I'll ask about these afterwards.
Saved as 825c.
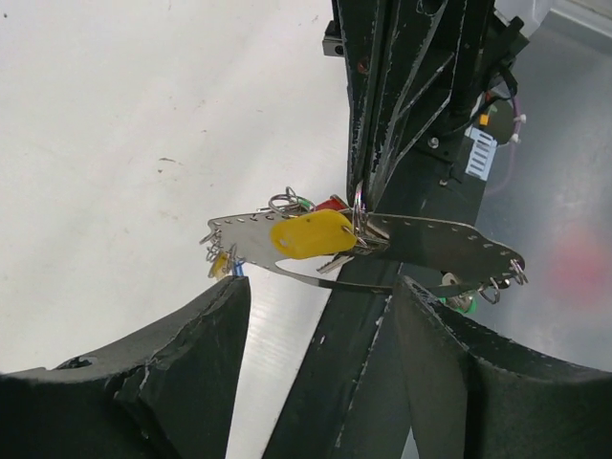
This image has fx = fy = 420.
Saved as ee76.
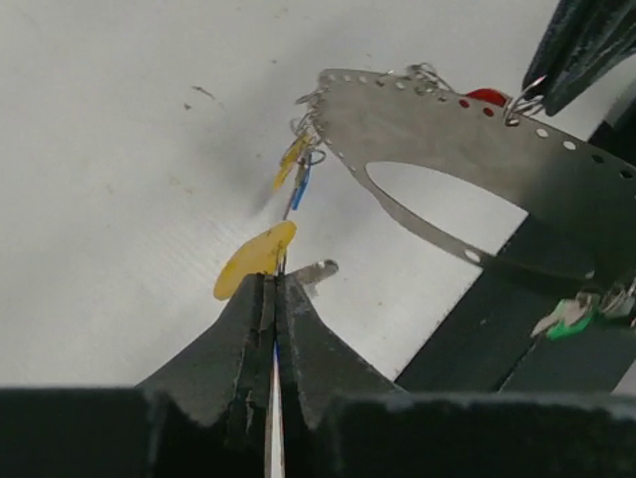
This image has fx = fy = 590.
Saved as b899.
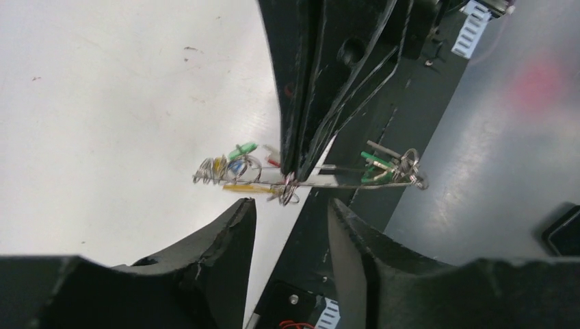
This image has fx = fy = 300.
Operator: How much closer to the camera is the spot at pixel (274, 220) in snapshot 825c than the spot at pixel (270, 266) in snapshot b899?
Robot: 236 millimetres
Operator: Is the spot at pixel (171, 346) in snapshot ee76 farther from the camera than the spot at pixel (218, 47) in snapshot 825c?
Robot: no
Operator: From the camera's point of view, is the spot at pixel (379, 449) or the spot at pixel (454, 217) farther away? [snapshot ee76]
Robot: the spot at pixel (454, 217)
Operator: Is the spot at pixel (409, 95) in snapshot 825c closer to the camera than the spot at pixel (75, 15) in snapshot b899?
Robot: yes
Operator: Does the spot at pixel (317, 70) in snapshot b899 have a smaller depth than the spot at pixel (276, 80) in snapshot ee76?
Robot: yes
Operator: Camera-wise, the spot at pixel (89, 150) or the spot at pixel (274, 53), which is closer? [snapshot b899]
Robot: the spot at pixel (274, 53)
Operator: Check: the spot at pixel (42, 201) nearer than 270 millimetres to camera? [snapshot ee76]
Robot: no
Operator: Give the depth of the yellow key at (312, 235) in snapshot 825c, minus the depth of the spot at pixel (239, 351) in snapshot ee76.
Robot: 90 millimetres
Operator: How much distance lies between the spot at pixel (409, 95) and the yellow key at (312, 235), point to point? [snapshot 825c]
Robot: 72 millimetres
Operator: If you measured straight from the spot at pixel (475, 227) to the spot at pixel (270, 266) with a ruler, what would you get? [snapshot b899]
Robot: 309 millimetres
